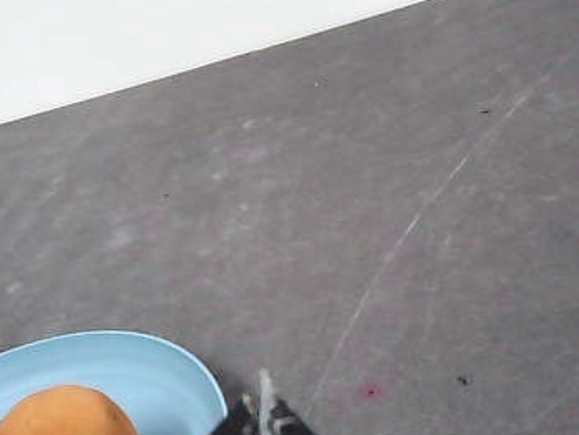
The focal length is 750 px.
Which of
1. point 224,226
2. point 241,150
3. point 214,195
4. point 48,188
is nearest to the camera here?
point 224,226

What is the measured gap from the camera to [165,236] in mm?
481

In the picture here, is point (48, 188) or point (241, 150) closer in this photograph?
point (241, 150)

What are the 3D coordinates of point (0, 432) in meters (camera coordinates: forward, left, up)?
(0.260, 0.103, -0.077)

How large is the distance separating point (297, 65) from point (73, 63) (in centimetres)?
25.4

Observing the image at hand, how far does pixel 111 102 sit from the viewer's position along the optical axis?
0.77m

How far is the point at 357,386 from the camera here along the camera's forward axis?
1.029 ft

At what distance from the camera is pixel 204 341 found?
0.37 m

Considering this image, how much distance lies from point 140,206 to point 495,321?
28.8 centimetres

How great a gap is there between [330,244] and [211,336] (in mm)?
87

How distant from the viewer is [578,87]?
0.49 m

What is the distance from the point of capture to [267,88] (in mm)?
664

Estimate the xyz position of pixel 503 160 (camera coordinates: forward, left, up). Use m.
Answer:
(0.442, -0.124, 0.033)

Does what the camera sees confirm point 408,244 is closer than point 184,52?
Yes

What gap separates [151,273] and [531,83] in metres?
0.28

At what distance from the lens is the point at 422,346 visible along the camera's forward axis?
12.77 inches

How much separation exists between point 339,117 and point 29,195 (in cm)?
26.0

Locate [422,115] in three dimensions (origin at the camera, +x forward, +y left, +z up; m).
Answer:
(0.527, -0.091, 0.070)

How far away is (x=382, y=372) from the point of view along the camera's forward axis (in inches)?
12.46

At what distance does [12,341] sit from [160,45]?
0.44 meters

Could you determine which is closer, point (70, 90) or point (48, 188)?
point (48, 188)

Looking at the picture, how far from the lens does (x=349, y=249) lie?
406 mm

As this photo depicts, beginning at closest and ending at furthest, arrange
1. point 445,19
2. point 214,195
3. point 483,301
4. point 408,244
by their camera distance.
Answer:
point 483,301 < point 408,244 < point 214,195 < point 445,19
